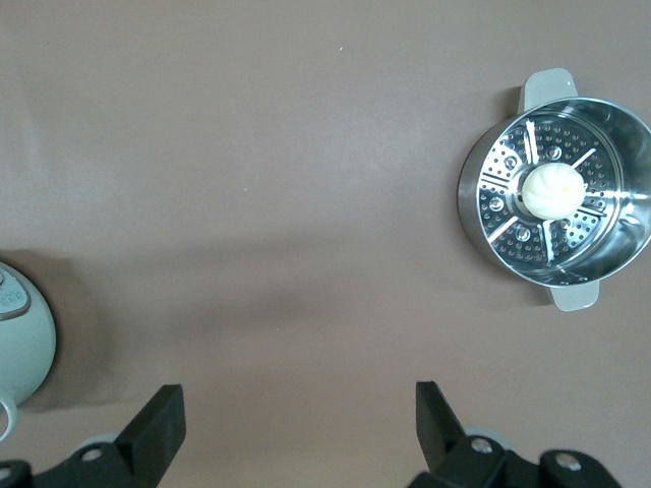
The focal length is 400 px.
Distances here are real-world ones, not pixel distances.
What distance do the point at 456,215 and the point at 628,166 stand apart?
0.234 meters

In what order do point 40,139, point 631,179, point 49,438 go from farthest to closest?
point 49,438 > point 40,139 > point 631,179

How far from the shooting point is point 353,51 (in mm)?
540

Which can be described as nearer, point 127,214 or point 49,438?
point 127,214

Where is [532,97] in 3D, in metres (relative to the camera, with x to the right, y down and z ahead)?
(0.257, -0.186, 0.490)

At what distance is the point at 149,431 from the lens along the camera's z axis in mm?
118

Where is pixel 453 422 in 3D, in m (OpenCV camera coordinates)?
(0.038, 0.054, 0.119)

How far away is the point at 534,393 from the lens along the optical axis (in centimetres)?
61.1

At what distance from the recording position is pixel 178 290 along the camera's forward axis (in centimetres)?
59.4

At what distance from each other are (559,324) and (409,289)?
0.238 m

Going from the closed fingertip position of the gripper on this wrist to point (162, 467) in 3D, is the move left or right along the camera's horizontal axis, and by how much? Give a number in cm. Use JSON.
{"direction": "left", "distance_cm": 4.4}

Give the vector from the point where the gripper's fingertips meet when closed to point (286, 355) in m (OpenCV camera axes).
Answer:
(-0.053, 0.110, 0.443)

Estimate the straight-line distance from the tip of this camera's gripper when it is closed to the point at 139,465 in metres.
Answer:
0.066

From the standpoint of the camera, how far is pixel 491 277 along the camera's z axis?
23.00 inches

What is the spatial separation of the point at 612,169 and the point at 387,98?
33.1cm

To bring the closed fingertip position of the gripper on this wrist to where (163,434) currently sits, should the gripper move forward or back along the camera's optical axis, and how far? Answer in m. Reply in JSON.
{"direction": "back", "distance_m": 0.034}

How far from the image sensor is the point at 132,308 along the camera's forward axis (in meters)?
0.599

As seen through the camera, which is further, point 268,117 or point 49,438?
point 49,438

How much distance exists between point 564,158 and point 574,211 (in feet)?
0.259

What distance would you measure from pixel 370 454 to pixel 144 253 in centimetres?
47.4

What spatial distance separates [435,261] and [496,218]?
0.355 ft

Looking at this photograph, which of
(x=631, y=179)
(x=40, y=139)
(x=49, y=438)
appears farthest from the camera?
(x=49, y=438)

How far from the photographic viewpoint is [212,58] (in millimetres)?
544

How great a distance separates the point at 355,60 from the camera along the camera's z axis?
21.33 inches

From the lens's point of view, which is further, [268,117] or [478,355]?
[478,355]

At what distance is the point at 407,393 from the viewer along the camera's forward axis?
61.4cm

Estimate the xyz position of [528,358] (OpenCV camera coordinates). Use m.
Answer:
(0.309, 0.174, 0.602)
